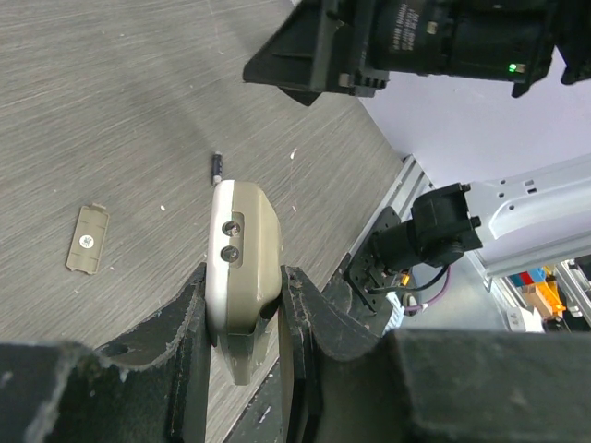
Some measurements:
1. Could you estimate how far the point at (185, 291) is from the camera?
11.1 cm.
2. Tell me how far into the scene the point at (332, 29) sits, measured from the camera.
28.1 cm.
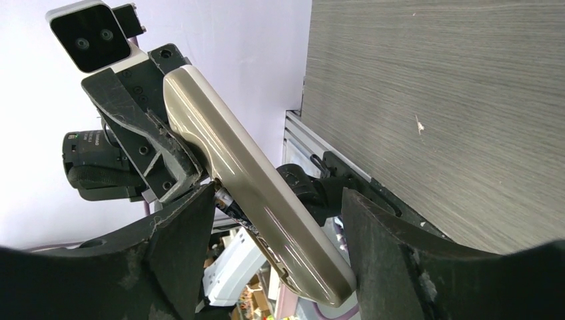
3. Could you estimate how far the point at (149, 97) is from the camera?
21.0 cm.
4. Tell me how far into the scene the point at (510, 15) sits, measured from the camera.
23.3 cm.
